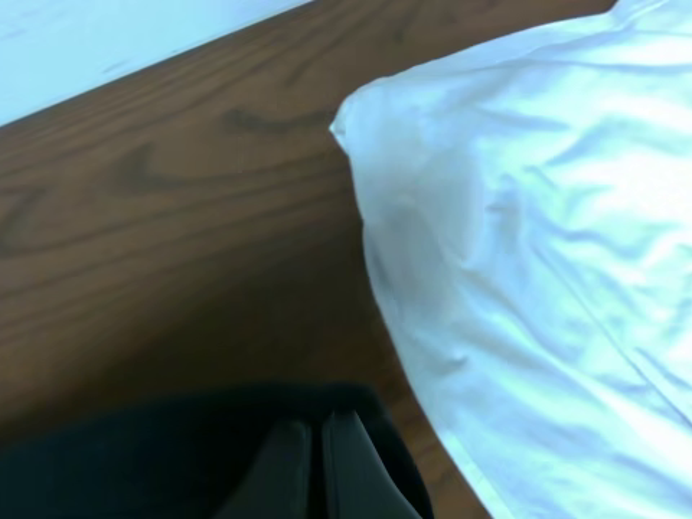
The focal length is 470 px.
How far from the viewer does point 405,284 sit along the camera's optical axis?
0.23 m

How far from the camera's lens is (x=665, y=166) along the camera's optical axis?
0.23m

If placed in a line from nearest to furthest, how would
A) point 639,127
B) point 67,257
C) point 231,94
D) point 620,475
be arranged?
point 620,475, point 639,127, point 67,257, point 231,94

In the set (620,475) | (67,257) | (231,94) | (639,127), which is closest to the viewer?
(620,475)

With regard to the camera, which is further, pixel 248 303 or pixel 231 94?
pixel 231 94

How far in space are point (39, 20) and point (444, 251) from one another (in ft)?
0.87

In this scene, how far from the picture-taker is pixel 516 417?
0.21 meters

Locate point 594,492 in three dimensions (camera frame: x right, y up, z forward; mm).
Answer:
(103, -96, 199)

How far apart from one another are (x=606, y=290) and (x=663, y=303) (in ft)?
0.08

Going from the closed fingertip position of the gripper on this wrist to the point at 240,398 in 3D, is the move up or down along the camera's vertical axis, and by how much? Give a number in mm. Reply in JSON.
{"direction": "down", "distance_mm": 34}

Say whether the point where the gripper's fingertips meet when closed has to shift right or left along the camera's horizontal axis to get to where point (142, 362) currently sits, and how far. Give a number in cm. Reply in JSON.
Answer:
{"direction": "left", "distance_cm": 10.1}

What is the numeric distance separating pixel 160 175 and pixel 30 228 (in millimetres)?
87

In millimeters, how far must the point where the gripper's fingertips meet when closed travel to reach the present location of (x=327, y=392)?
134

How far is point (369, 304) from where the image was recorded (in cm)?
23.8

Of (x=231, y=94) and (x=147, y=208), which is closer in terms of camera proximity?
(x=147, y=208)

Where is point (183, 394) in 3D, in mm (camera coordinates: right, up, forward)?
(-82, -68, 232)

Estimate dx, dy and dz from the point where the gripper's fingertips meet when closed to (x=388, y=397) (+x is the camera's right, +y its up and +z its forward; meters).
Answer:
(0.025, -0.030, 0.127)

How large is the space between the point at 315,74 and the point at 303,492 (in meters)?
0.27

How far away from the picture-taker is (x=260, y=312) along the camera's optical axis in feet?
0.79

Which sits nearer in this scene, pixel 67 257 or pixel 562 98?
pixel 562 98

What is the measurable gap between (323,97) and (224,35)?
0.09 meters

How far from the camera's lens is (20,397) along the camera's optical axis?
0.24 metres

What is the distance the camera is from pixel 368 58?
0.950 ft

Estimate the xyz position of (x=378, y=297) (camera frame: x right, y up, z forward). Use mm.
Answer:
(16, -19, 238)

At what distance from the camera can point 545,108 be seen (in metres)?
0.24

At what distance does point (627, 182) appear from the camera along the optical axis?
0.23m

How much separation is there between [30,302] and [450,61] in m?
0.28
